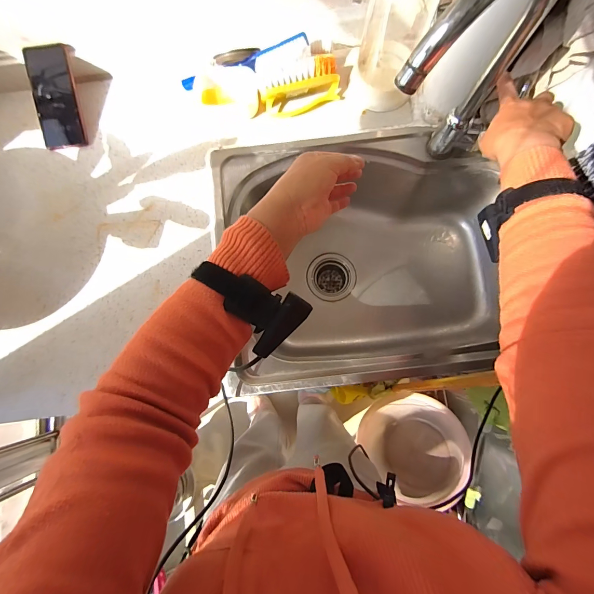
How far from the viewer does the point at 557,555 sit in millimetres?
168

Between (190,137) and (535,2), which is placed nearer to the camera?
(535,2)

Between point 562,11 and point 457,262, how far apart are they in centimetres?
41.7

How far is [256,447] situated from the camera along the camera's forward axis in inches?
34.44

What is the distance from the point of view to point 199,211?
543mm

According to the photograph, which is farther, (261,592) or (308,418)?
(308,418)

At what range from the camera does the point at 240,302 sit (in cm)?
29.9

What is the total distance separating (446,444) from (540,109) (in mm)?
1147

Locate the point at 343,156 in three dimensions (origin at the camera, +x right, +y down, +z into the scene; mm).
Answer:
(49, -148, 332)

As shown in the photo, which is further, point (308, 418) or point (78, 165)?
point (308, 418)

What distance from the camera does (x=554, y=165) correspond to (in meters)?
0.303

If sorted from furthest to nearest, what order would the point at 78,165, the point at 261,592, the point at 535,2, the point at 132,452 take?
the point at 78,165, the point at 535,2, the point at 261,592, the point at 132,452

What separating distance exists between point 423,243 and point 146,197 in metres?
0.575

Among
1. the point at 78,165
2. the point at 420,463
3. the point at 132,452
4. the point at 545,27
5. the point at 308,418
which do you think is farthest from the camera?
the point at 420,463

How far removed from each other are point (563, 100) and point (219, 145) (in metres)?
0.548

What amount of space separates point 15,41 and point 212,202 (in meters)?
0.410

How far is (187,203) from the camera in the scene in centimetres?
54.6

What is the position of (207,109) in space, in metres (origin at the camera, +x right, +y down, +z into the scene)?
(-0.160, -0.336, 0.567)

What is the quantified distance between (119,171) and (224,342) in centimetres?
46.5

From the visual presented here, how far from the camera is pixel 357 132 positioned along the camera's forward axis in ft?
1.849

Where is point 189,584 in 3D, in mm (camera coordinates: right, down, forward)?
(-77, 205, 225)

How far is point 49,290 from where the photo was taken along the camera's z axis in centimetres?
54.5

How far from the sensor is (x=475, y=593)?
17.8 cm
